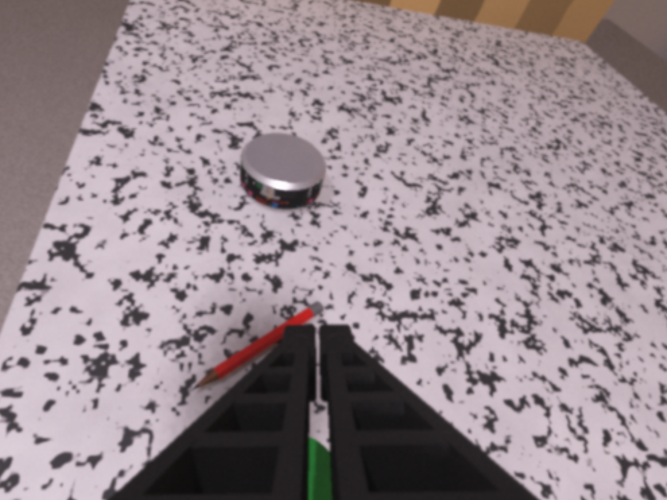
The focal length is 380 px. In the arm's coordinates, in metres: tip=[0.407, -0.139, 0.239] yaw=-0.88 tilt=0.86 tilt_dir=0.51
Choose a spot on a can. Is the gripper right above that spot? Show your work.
Can: pixel (282, 171)
Spot straight below the gripper: (268, 451)
Gap right in the image ≈ -0.006 m (measured in the arm's xy plane; from this camera angle, the point appears right of the landing spot)
Gap up in the image ≈ 0.233 m
Image right, in the arm's axes = (cos(yaw), sin(yaw)) = (cos(-0.88), sin(-0.88)) = (0.637, -0.771)
Image up, in the arm's axes = (-sin(yaw), cos(yaw)) = (0.771, 0.637)
Move = gap right × image right + gap up × image up = -0.006 × (0.637, -0.771) + 0.233 × (0.771, 0.637) = (0.176, 0.153) m
Target = tip + move = (0.407, -0.139) + (0.176, 0.153) = (0.583, 0.014) m
Length of the move = √(0.176² + 0.153²) = 0.233 m
Lined up (within 0.02 m)? 0.233 ≥ 0.02, so no
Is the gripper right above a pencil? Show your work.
Pencil: pixel (259, 345)
Spot straight below the gripper: (268, 451)
Gap right in the image ≈ -0.012 m
Gap up in the image ≈ 0.067 m
Image right, in the arm's axes = (cos(yaw), sin(yaw)) = (cos(-0.88), sin(-0.88)) = (0.637, -0.771)
Image up, in the arm's axes = (-sin(yaw), cos(yaw)) = (0.771, 0.637)
Move = gap right × image right + gap up × image up = -0.012 × (0.637, -0.771) + 0.067 × (0.771, 0.637) = (0.044, 0.052) m
Target = tip + move = (0.407, -0.139) + (0.044, 0.052) = (0.451, -0.087) m
Length of the move = √(0.044² + 0.052²) = 0.068 m
Lined up (within 0.02 m)? 0.068 ≥ 0.02, so no
